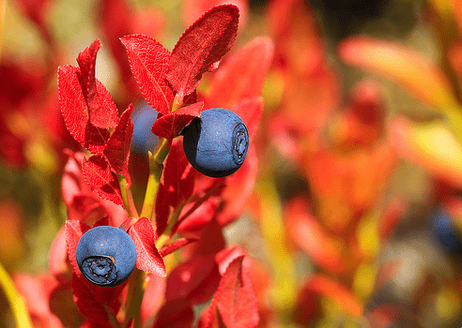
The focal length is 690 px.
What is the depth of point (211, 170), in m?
0.08
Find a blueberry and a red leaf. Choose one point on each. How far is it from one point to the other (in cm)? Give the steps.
Blueberry: at (216, 142), depth ≈ 7.8 cm
Red leaf: at (202, 48), depth ≈ 7.9 cm
Gap in the image plane ≈ 1.1 cm
Depth gap = 7.9 - 7.8 = 0.1 cm
Distance = √(gap in the image plane² + depth gap²) = √(1.1² + 0.1²) = 1.1 cm
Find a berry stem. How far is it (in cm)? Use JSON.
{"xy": [154, 176], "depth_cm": 8.4}
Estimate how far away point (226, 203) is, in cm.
11.2
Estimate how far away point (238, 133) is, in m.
0.08
